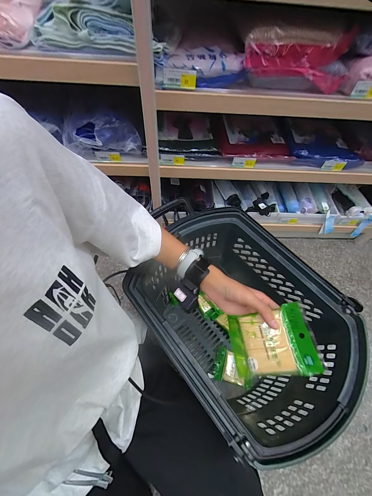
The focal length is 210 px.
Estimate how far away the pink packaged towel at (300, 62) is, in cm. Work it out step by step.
Opposite edges: (244, 40), (350, 45)
Physical size ≈ 24.6 cm
Size in the image = √((350 - 244)² + (45 - 40)²) = 106 px
Depth = focal length · physical size / size in the image = 210 · 24.6 / 106 = 48.7 cm
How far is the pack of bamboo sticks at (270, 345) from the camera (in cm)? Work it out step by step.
Opposite edges: (233, 353), (313, 336)
Physical size ≈ 12.5 cm
Size in the image = √((313 - 233)² + (353 - 336)²) = 82 px
Depth = focal length · physical size / size in the image = 210 · 12.5 / 82 = 32.0 cm
